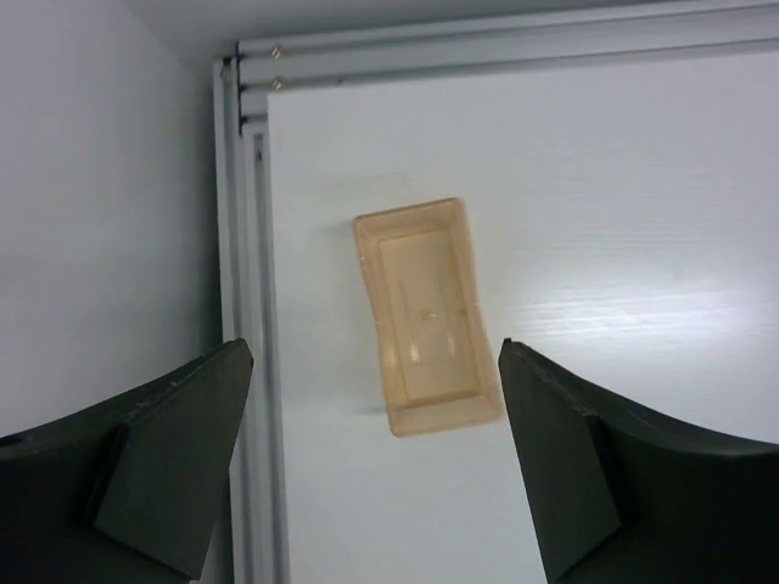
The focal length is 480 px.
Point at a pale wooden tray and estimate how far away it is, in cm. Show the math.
Pixel: (440, 382)
Opposite edges: (406, 207), (448, 429)
Size in pixels = √((448 − 406)² + (429 − 207)²) = 226 px
True size ≈ 18.1 cm
Distance = focal length × true size / size in pixels = 480 × 18.1 / 226 = 38.4 cm
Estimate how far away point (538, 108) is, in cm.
40.6
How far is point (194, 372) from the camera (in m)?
0.114
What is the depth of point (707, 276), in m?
0.395
